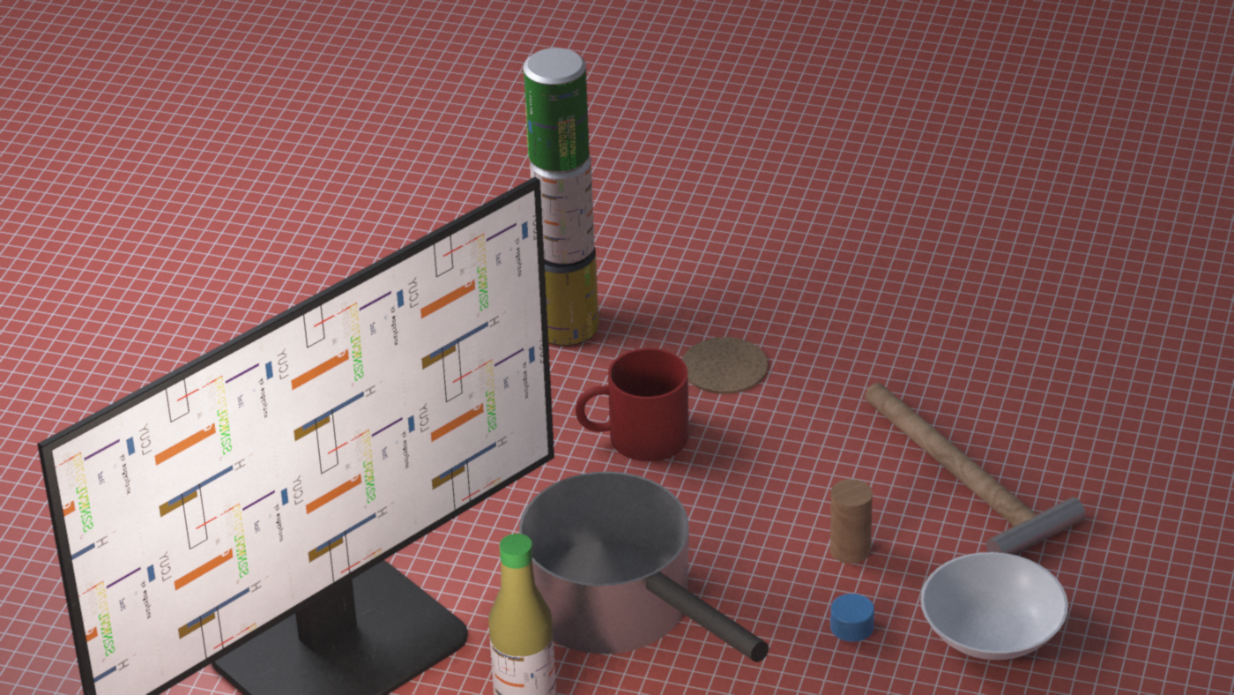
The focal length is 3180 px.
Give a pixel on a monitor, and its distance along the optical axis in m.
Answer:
(308, 474), 3.016 m

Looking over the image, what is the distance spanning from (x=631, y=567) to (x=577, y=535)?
67 mm

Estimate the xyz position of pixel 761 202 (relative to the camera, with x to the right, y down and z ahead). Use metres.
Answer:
(0.171, -0.171, 3.748)

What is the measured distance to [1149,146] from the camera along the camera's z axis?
3.814m

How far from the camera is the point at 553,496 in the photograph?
322.6cm

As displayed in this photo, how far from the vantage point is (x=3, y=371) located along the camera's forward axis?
353.8 centimetres

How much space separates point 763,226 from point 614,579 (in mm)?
626

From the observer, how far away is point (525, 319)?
3.131 meters

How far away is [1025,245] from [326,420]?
1020mm

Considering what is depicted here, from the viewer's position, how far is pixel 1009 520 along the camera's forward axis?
3.285 metres

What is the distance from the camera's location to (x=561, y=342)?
139.33 inches

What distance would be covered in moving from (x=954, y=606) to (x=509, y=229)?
1.953 feet

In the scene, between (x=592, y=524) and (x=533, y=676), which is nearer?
(x=533, y=676)

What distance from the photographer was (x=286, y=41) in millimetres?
4043

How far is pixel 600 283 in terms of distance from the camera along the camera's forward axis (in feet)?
11.923

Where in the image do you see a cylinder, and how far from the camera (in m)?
(851, 520), 3.220 m

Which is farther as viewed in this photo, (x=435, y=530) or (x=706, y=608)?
(x=435, y=530)

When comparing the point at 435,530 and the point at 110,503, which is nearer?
the point at 110,503

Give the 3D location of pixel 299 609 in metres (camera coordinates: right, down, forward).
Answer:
(-0.310, 0.256, 3.101)
